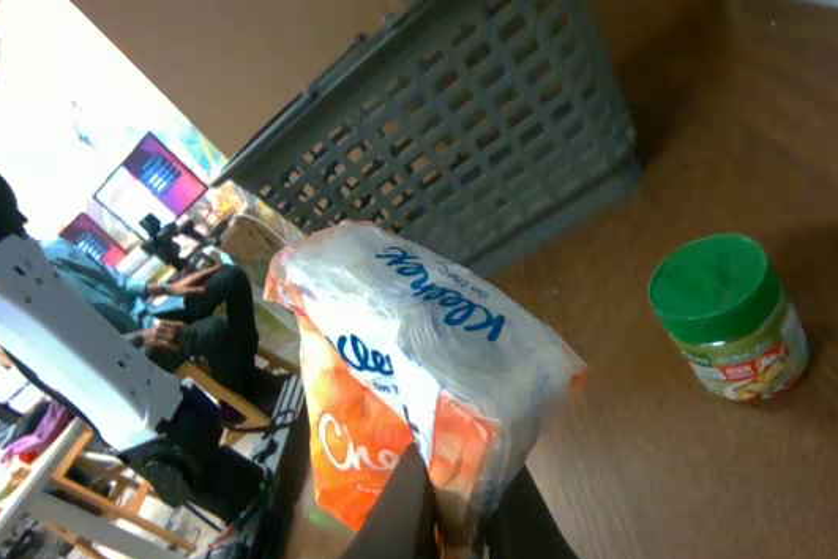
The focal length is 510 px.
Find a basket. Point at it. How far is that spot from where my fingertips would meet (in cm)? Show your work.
Where the fingertips would meet: pixel (455, 470), depth ≈ 9.5 cm
Basket: pixel (455, 139), depth ≈ 51.1 cm
Forward = object depth − fingertip depth = 51.1 − 9.5 = 41.6 cm
Right of the fingertips ≈ -0.1 cm
Down from the fingertips ≈ -17.7 cm
Straight-line distance = √(forward² + right² + down²) = √(41.6² + (-0.1)² + (-17.7)²) = 45.2 cm
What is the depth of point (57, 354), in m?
0.412
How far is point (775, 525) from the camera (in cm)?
26.0
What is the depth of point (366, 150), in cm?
50.8
